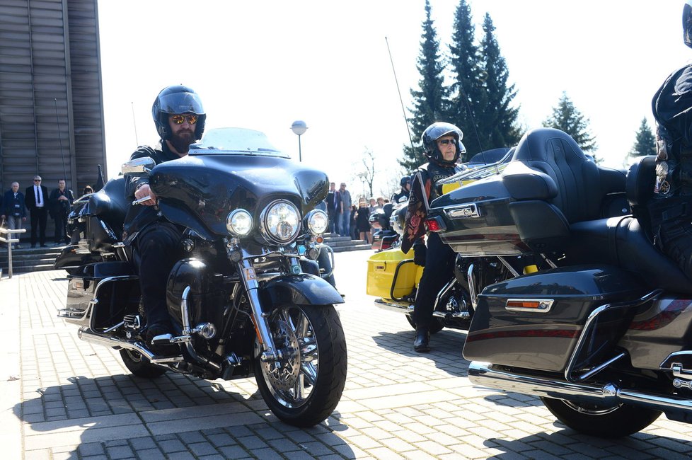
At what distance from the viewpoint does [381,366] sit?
229 inches

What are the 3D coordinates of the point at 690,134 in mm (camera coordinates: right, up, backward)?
(1385, 383, -2949)

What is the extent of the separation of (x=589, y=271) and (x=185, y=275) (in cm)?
228

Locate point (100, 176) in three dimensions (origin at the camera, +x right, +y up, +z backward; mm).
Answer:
(-2581, 562, -7715)

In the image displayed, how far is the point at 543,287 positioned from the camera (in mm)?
3264

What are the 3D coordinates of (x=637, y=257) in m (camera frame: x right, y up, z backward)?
(1.26, -0.12, -3.18)

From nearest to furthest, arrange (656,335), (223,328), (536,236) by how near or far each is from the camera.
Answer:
(656,335)
(536,236)
(223,328)

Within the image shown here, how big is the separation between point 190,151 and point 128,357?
190 centimetres

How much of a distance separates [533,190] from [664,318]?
2.82ft

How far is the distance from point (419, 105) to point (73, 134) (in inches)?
1195

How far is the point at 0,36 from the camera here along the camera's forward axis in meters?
23.3

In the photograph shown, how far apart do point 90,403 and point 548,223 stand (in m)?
3.15

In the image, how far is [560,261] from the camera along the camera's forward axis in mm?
3635

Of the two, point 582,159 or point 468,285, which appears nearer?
point 582,159

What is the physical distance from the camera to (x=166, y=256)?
15.1ft

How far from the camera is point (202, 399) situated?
482 centimetres

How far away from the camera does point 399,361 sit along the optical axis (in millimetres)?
5992

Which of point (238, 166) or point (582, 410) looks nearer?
point (582, 410)

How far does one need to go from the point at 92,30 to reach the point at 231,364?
2409 cm

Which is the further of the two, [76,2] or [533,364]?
[76,2]

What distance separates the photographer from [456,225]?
4.11 metres

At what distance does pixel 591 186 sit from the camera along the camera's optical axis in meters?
4.05

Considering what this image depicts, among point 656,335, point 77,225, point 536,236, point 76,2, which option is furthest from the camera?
point 76,2
